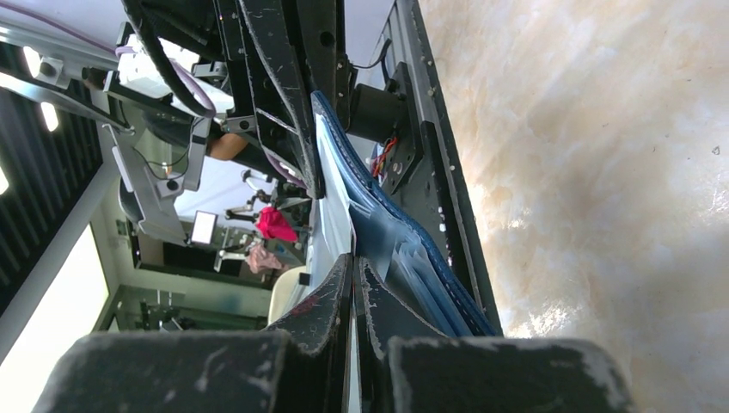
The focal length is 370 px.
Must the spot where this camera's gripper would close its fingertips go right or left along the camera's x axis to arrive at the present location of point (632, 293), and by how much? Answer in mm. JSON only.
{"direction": "right", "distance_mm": 113}

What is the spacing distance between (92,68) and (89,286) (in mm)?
4467

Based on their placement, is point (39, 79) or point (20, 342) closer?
point (39, 79)

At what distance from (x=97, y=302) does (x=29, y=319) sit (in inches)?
40.23

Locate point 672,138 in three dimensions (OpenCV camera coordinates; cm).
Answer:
(12.4, -2.9, 14.8)

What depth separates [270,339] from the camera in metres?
0.033

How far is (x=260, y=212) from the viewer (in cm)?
292.3

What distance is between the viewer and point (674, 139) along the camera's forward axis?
5.78 inches

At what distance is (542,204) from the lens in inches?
8.26

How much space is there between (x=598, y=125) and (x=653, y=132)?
0.099 ft

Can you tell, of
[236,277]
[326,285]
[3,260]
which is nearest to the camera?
[326,285]

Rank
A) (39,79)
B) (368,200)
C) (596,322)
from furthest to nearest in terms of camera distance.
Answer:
(39,79), (596,322), (368,200)

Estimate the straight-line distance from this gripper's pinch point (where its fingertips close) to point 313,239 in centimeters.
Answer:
74.3

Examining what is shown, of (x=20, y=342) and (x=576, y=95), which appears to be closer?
(x=576, y=95)

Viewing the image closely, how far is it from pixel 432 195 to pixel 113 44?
2.400 feet

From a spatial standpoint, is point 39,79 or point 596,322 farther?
point 39,79

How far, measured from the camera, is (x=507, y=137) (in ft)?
0.839

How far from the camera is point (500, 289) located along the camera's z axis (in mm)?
228

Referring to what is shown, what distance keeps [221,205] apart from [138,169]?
335.9 cm

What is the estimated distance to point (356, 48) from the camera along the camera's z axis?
728mm

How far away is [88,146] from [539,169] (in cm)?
505.2

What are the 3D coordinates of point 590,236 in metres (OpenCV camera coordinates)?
(0.107, 0.013, 0.175)

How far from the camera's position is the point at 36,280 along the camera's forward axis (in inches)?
138.38

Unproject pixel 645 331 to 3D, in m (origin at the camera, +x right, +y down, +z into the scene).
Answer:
(0.109, 0.047, 0.142)

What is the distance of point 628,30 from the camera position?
17.8 centimetres

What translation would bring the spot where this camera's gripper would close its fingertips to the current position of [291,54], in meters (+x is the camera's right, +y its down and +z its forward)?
(-0.032, -0.098, 0.036)

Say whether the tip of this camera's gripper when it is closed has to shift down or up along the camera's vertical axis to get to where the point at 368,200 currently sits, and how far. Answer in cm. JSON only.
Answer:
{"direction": "up", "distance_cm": 2.4}
